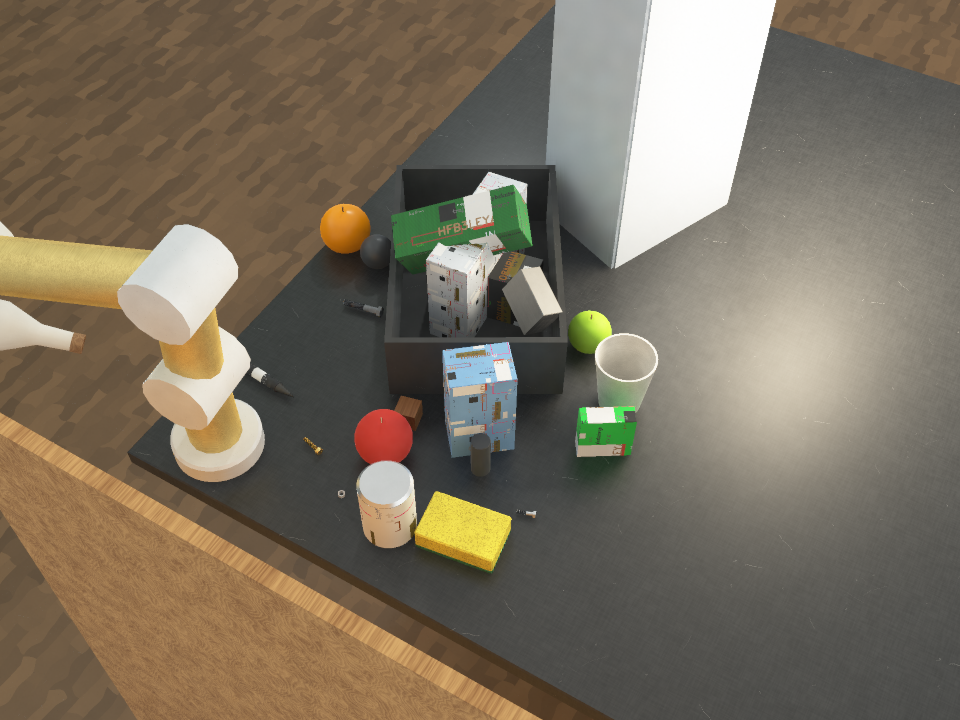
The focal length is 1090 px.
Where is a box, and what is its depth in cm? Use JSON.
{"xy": [462, 226], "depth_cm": 159.1}
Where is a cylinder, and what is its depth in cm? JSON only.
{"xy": [480, 454], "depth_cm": 149.4}
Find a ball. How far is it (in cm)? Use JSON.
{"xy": [376, 251], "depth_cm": 175.2}
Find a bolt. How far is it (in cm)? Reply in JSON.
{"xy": [365, 307], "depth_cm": 172.5}
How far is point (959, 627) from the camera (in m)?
1.394
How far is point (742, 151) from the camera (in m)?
1.983
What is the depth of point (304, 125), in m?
3.481
